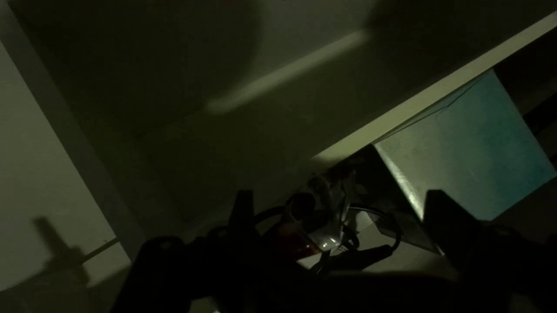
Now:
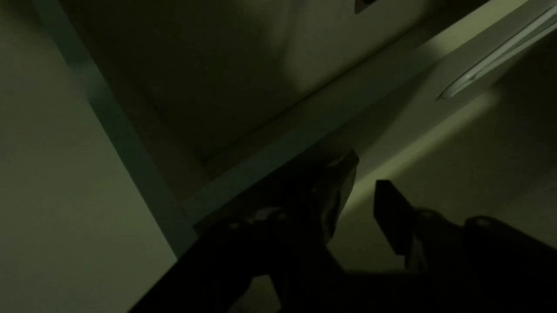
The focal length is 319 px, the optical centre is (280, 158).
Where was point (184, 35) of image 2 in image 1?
out of view
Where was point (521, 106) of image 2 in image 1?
[384, 46]
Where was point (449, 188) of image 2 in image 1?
[314, 104]
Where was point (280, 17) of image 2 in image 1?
out of view
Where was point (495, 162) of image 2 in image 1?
[354, 88]
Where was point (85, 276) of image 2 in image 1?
out of view
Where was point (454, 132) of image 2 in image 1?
[328, 59]
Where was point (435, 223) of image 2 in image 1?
on the gripper
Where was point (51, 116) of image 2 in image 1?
out of view
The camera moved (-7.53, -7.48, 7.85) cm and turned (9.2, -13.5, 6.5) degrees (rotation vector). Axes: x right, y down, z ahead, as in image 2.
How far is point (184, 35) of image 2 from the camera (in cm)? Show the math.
Same point in image 1: out of view, so can't triangulate
Depth ≈ 32.3 cm
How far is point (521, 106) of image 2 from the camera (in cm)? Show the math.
Same point in image 1: (384, 46)
Lens distortion: small
Corrected for the turn = (384, 46) rotated by (-9.2, 13.5, -6.5) degrees = (456, 76)
Parallax in x = 456 − 521 = -65 px
Pixels from centre = 456 − 280 = 176 px
Depth = (focal length × move right − pixels from centre × move ahead) ÷ parallax = (319 × (-7.53) − 176 × 7.85) ÷ (-65) = (-2402.07 − 1381.6) ÷ (-65) = -3783.67 ÷ (-65) = 58.2 cm
